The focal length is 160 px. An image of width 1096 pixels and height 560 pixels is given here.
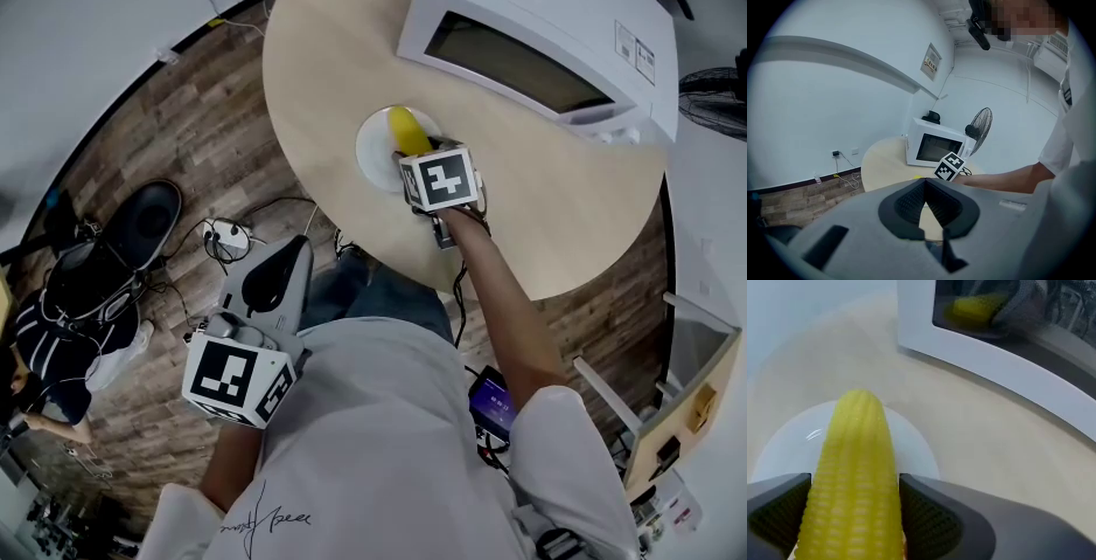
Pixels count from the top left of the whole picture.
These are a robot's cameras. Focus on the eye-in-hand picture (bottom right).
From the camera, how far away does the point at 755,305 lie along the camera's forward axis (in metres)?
0.478

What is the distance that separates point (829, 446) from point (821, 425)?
54 mm

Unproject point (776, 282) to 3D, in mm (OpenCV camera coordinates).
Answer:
(-746, -791, 454)

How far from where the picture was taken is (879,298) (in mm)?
365

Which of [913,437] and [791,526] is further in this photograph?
[913,437]

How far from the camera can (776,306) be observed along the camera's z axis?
55.7cm

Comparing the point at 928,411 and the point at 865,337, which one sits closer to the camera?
the point at 928,411

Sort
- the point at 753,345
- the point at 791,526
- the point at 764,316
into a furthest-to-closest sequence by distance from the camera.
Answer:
the point at 753,345 → the point at 764,316 → the point at 791,526

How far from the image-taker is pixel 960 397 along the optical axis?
192mm

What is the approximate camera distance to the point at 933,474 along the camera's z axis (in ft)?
0.459

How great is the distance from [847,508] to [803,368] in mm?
212

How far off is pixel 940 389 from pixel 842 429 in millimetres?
128

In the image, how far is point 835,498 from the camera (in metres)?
0.080

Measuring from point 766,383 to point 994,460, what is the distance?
0.997 feet

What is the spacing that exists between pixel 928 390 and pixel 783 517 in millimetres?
177

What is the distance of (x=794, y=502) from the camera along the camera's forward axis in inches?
2.75

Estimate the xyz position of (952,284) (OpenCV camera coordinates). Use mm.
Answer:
(39, -118, 125)

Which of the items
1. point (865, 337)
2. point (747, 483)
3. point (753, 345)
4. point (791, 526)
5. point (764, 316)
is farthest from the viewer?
point (753, 345)

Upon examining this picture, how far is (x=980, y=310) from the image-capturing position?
0.135 m

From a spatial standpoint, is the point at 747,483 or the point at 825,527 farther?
the point at 747,483

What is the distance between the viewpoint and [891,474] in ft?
0.344

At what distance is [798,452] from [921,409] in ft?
0.429

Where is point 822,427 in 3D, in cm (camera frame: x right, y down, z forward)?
(-9.2, 1.0, 13.3)
